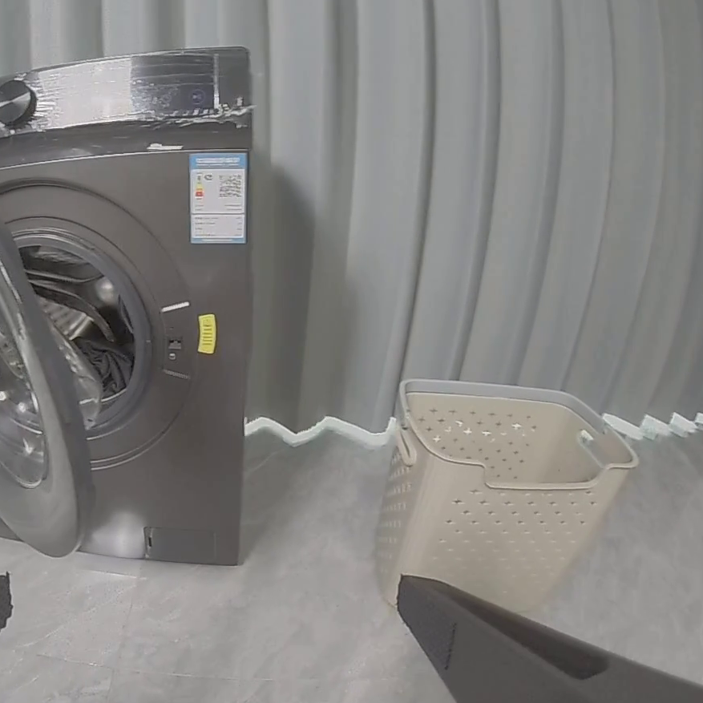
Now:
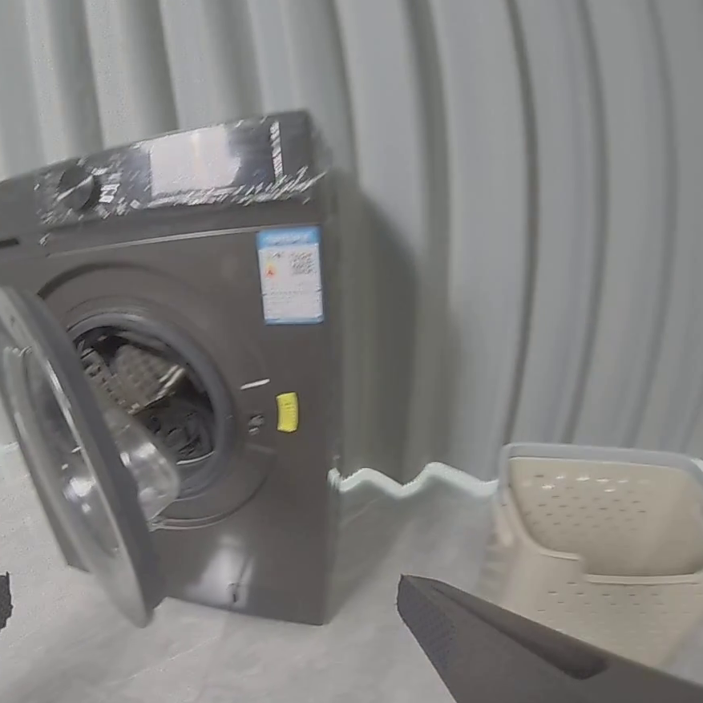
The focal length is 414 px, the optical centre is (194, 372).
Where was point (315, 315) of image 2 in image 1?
[238, 237]
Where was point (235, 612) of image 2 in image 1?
[147, 561]
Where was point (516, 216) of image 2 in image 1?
[411, 190]
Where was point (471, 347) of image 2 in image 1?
[365, 308]
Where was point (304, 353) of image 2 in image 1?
[226, 275]
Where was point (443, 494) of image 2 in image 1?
[338, 445]
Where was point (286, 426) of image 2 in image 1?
[205, 348]
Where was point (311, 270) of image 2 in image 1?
[237, 193]
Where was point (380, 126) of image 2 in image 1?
[294, 99]
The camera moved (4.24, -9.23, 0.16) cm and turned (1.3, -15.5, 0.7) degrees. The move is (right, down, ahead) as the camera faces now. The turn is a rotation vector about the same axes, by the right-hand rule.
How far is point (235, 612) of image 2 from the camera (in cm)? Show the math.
In image 1: (147, 561)
Lens distortion: too large to triangulate
Estimated depth ≈ 77.1 cm
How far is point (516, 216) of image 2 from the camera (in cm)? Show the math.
In image 1: (411, 190)
Lens distortion: too large to triangulate
Estimated depth ≈ 72.4 cm
